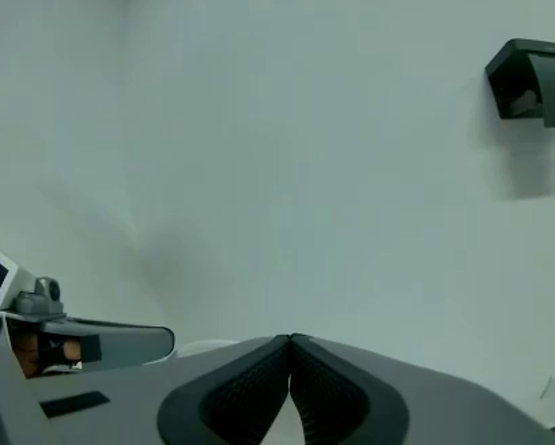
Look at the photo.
Q: Point (421, 95) is how far from the camera? [centimeters] No need to be exact. Just the number.
A: 27
Q: Which would the camera see as farther away: point (136, 161) or point (236, 80)?
A: point (136, 161)
Q: How far is point (159, 233) located from point (236, 80)? [centimeters] No need to be exact. Just the number.
A: 50
Q: For this image, is point (384, 177) less than 46 centimeters away from the camera?
A: Yes.
Q: camera distance: point (244, 68) less than point (159, 233)?
A: Yes.
Q: distance point (244, 68) and point (422, 221)
[centimeters] No need to be exact. Just the number.
A: 49
